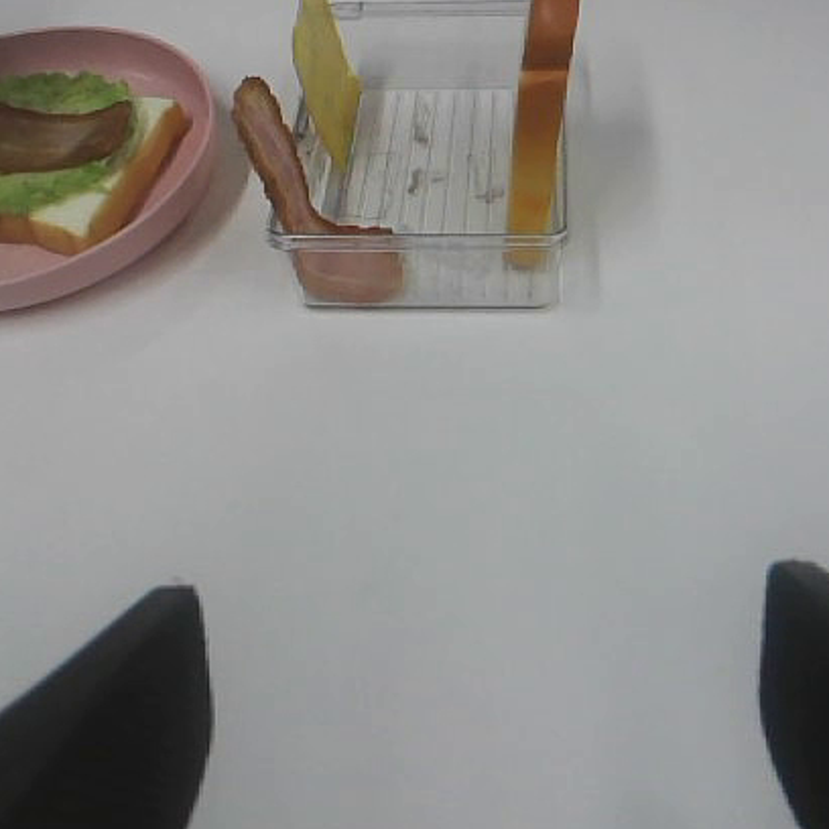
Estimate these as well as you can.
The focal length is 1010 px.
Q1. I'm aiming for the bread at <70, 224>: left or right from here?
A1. left

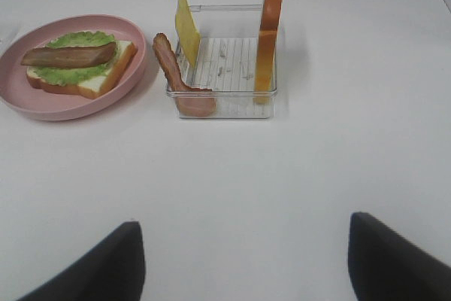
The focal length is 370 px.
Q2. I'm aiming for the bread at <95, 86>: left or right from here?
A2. left

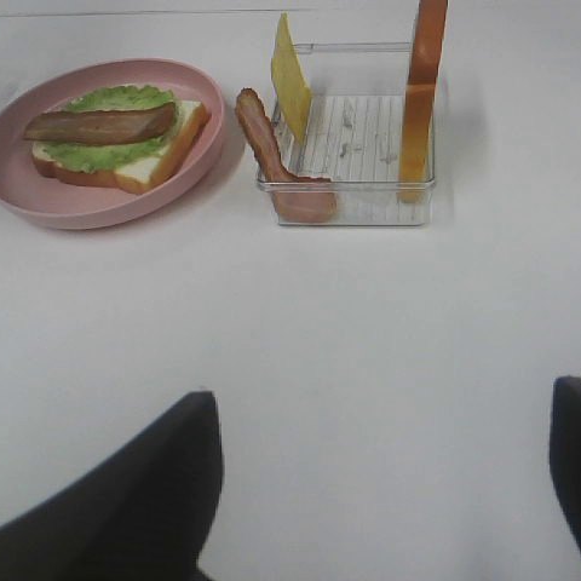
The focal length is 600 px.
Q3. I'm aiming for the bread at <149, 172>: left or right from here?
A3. left

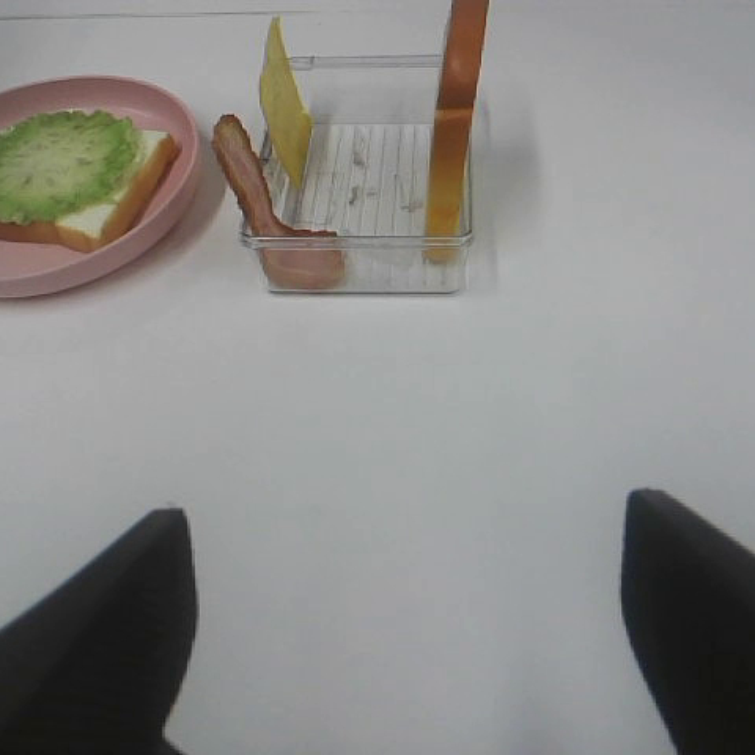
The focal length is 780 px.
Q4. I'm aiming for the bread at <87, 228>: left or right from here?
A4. left

